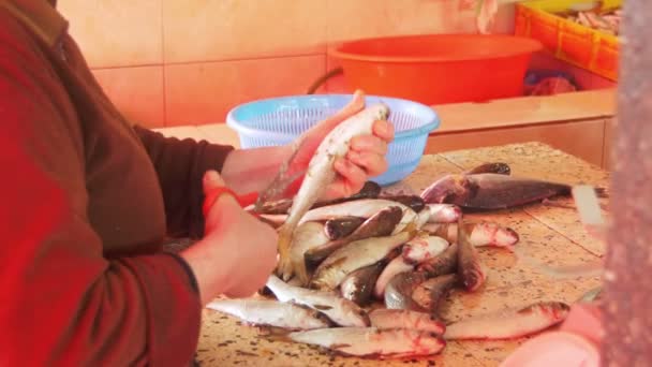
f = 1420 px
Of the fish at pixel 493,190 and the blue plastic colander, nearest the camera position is the fish.
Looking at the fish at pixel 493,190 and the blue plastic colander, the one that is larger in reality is the blue plastic colander.
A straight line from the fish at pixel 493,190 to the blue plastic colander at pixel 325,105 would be 0.5 m long.
